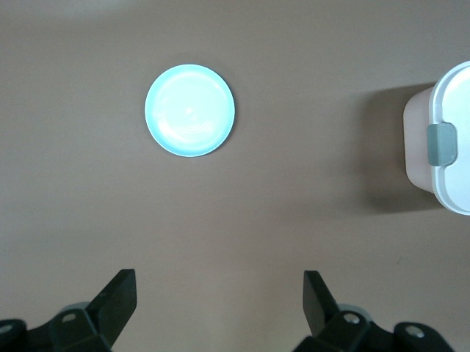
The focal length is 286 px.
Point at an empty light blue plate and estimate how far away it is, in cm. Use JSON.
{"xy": [191, 110], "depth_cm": 59.1}
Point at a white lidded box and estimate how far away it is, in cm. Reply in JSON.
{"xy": [449, 157], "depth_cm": 43.0}
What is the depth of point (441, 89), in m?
0.425
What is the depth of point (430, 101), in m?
0.435
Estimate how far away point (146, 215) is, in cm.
63.2
